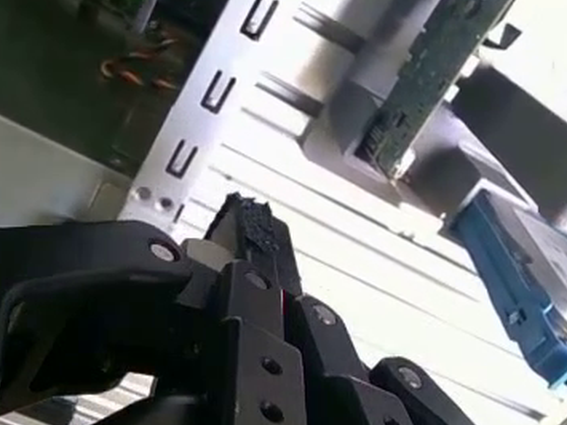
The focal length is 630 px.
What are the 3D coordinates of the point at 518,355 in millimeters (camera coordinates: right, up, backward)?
(164, -101, -450)

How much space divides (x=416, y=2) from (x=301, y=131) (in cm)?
8.8

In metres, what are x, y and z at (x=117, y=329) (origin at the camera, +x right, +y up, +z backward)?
(-0.029, -0.021, -0.108)

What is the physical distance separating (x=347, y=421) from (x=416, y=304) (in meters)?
0.341

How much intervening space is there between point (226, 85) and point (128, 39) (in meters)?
0.168

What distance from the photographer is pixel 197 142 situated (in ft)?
0.583

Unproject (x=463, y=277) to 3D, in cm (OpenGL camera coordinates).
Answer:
(11.6, -4.2, -41.5)

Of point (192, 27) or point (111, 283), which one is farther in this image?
point (192, 27)

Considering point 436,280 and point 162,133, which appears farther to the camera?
point 436,280

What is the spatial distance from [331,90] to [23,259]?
0.915ft

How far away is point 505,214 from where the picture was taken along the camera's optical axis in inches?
13.30

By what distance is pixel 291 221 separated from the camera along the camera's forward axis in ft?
1.267

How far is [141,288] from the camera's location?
10.7cm

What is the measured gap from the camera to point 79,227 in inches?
4.08

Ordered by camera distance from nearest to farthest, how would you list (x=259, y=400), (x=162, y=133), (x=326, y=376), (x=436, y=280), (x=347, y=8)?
(x=259, y=400) → (x=326, y=376) → (x=162, y=133) → (x=347, y=8) → (x=436, y=280)

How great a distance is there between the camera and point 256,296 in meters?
0.114

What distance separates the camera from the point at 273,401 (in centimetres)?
8.2

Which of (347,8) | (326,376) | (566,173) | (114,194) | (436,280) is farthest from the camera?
(436,280)

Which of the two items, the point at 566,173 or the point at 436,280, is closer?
the point at 566,173

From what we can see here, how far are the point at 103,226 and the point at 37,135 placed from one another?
0.096 m

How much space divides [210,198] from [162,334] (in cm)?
26.6

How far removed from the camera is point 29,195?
0.198m

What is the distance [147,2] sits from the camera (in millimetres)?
174
